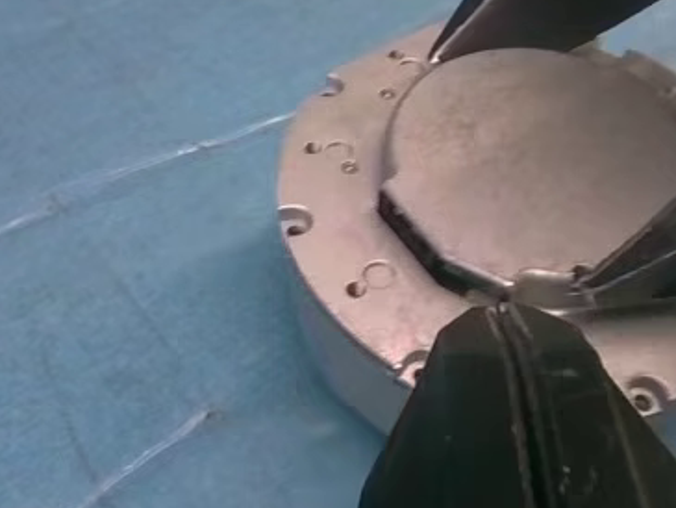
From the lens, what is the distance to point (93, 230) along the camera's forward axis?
174mm

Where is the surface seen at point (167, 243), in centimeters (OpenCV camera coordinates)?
(-3.8, -0.2, 17.1)

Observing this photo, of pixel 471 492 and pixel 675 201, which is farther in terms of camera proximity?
pixel 675 201

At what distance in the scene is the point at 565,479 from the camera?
6.2cm

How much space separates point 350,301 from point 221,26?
0.450 ft

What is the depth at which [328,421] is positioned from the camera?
0.139 meters

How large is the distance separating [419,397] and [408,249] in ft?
0.156

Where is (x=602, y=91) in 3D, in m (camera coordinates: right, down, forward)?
(0.050, -0.030, 0.132)

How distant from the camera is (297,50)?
8.52 inches

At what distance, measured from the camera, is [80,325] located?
6.20 inches

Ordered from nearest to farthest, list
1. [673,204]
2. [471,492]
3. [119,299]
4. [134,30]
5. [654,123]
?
[471,492], [673,204], [654,123], [119,299], [134,30]

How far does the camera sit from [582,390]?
0.071 meters

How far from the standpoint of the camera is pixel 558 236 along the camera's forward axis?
11.3 cm

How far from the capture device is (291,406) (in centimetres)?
14.2

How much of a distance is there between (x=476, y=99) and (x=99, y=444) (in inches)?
3.74

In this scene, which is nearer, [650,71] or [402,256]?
[402,256]

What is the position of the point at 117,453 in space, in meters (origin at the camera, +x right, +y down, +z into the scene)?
(-0.040, 0.037, 0.138)

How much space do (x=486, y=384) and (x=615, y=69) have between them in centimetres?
9.0

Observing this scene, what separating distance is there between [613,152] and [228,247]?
0.287 feet

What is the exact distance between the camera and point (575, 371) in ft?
0.241

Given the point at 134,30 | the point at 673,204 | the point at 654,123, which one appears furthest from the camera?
the point at 134,30

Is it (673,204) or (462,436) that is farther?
(673,204)
